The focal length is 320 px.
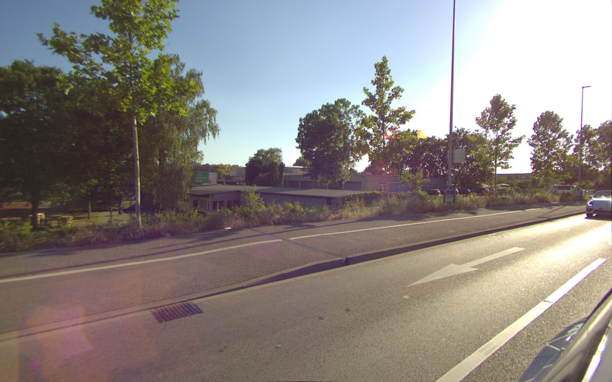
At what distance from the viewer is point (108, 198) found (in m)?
32.8

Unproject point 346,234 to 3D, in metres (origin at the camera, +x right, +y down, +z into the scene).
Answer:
(1.16, 1.20, 8.29)

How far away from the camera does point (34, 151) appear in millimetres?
24826

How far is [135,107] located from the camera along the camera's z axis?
8.22 metres

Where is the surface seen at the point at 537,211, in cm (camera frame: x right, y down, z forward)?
(1252, 124, 1683)

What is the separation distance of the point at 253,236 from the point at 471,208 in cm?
1403

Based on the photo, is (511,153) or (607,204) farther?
(511,153)

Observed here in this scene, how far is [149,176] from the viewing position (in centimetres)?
3355

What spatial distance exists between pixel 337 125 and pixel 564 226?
31786 millimetres

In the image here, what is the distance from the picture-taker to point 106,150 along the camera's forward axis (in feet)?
100

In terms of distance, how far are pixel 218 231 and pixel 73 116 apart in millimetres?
29044

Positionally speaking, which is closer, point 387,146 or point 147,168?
point 387,146

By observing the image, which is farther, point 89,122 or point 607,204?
point 89,122

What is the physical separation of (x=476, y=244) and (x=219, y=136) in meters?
32.7

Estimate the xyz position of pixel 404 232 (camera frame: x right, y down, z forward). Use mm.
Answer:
(2884, 1240, 8932)

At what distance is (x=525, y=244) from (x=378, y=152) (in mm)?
7748

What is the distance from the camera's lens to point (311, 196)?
30.9 m

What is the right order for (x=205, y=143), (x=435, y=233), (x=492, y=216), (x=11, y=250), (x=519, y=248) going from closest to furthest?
(x=11, y=250), (x=519, y=248), (x=435, y=233), (x=492, y=216), (x=205, y=143)

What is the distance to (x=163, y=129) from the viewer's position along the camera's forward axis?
29987 millimetres

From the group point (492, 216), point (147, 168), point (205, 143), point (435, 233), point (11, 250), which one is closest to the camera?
point (11, 250)

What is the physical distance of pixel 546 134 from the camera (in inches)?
1234

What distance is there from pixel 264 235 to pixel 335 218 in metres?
4.10

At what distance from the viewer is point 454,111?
17.6m
